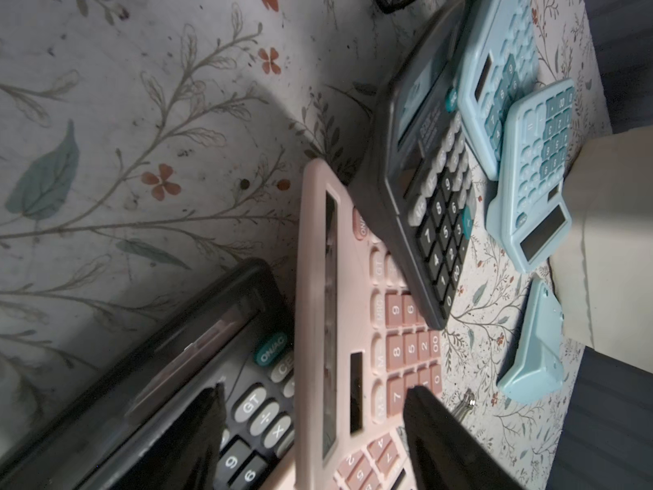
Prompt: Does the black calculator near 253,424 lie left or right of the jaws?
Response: Left

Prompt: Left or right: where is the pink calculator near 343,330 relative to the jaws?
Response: Right

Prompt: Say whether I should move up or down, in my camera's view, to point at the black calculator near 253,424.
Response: Down

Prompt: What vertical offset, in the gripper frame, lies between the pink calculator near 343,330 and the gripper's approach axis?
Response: Up by 3 mm

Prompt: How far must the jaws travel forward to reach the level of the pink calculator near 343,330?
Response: 28 mm

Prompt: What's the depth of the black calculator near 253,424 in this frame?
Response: 132 mm

